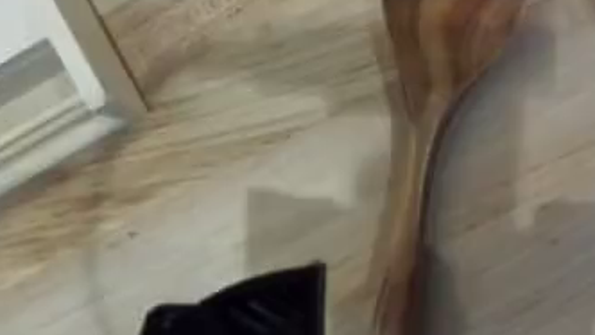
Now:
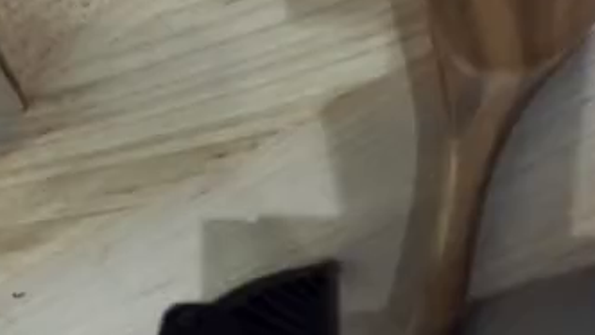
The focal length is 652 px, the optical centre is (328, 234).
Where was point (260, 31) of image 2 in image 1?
[294, 66]
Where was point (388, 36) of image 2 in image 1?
[372, 69]
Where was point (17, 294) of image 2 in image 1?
[131, 233]
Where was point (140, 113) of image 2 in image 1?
[218, 116]
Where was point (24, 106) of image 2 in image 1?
[147, 110]
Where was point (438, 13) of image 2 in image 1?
[400, 52]
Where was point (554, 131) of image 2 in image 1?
[479, 128]
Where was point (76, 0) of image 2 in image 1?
[183, 48]
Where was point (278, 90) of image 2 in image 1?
[304, 102]
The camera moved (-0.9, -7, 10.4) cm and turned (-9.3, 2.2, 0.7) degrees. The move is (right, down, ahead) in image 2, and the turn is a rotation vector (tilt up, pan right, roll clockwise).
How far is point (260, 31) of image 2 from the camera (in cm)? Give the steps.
Match in image 1: (294, 66)
Lens distortion: small
Corrected for the turn = (294, 66) rotated by (9.3, -2.2, -0.7) degrees = (263, -53)
Shift in y = -53 − 31 = -84 px
Pixels from centre = -53 − 234 = -287 px
Depth = (focal length × move down − pixels from centre × move ahead) / shift = (652 × (-7) − (-287) × 10.4) / (-84) = (-4564 − (-2984.8)) / (-84) = -1579.2 / (-84) = 18.8 cm
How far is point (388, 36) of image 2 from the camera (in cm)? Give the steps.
Match in image 1: (372, 69)
Lens distortion: small
Corrected for the turn = (372, 69) rotated by (9.3, -2.2, -0.7) degrees = (346, -50)
Shift in y = -50 − 36 = -86 px
Pixels from centre = -50 − 234 = -284 px
Depth = (focal length × move down − pixels from centre × move ahead) / shift = (652 × (-7) − (-284) × 10.4) / (-86) = (-4564 − (-2953.6)) / (-86) = -1610.4 / (-86) = 18.7 cm
